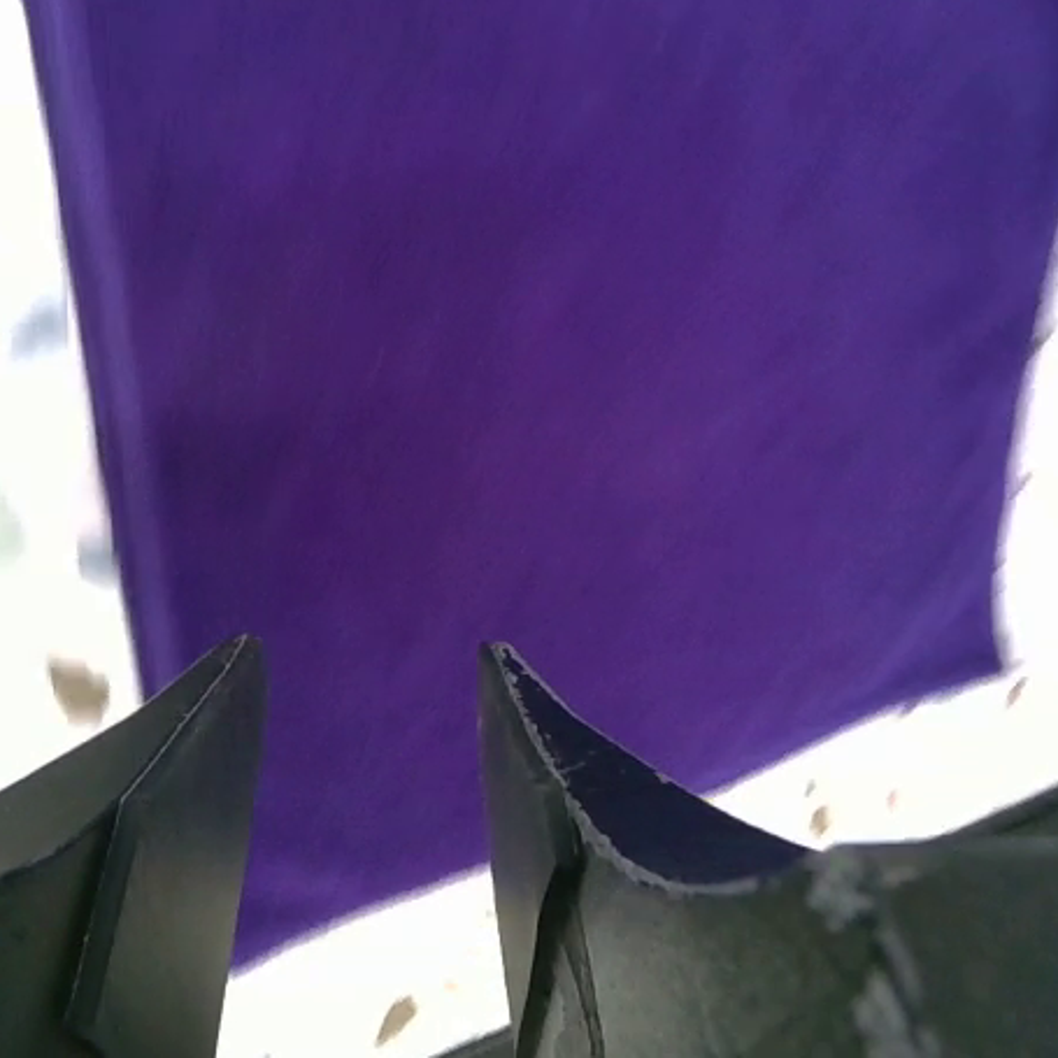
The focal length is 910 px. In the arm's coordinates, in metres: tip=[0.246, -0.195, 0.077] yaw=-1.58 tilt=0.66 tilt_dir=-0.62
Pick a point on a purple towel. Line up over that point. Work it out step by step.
Purple towel: pixel (559, 301)
Going straight down, the gripper lands at: (265, 537)
Error right in the picture ≈ 0.073 m
Error up in the picture ≈ 0.049 m
Picture right, in the arm's axes = (cos(yaw), sin(yaw)) = (cos(-1.58), sin(-1.58)) = (-0.009, -1.000)
Picture up, in the arm's axes = (-sin(yaw), cos(yaw)) = (1.000, -0.009)
Move = error right × picture right + error up × picture up = 0.073 × (-0.009, -1.000) + 0.049 × (1.000, -0.009) = (0.048, -0.073) m
Target = tip + move = (0.246, -0.195) + (0.048, -0.073) = (0.294, -0.268) m
Distance to move = √(0.048² + (-0.073)²) = 0.087 m
Lined up already (within 0.02 m)? 0.087 ≥ 0.02, so no
